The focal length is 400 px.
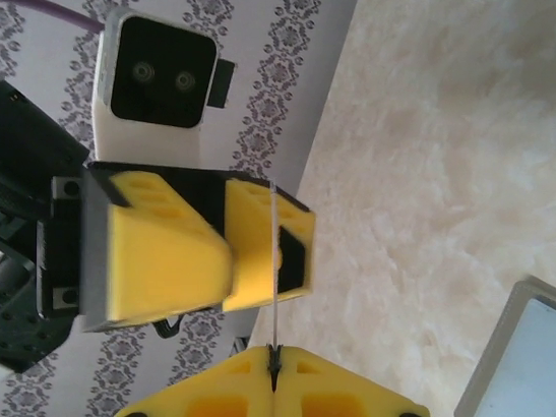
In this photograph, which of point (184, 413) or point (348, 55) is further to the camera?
point (348, 55)

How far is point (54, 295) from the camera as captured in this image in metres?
0.161

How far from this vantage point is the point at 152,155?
7.34 inches

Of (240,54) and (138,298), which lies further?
(240,54)

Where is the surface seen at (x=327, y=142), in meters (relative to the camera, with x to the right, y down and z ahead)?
(0.072, -0.095, 0.582)

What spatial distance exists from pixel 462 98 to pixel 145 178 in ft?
0.973

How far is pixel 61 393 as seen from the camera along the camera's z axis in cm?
67.8

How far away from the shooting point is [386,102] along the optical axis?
45.9cm

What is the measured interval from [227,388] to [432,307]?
28.7 centimetres

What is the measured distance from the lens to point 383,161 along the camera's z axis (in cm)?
43.7

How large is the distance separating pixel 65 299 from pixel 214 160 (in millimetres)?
520

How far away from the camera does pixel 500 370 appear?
0.244 metres

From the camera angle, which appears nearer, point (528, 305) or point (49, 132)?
point (49, 132)

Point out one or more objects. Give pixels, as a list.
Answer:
- card [273, 295]

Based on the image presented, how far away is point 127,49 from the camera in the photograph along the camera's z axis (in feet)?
0.540

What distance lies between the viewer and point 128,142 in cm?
18.1

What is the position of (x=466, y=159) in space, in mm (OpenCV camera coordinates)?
(152, -40, 325)

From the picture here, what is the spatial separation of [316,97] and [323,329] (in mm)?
401
